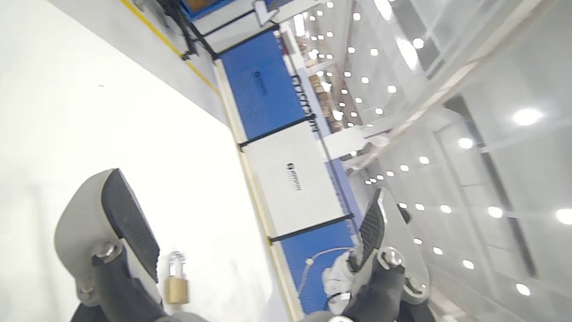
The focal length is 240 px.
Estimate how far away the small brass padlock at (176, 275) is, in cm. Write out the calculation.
Real size ≈ 7.8 cm
Endpoints: (176, 251), (176, 304)
Apparent size = 304 − 251 = 53 px
Distance from the camera = focal length × real size / apparent size = 240 × 7.8 / 53 = 35.3 cm
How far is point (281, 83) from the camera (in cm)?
335.7
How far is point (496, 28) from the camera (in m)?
4.597
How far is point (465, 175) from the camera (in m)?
7.511
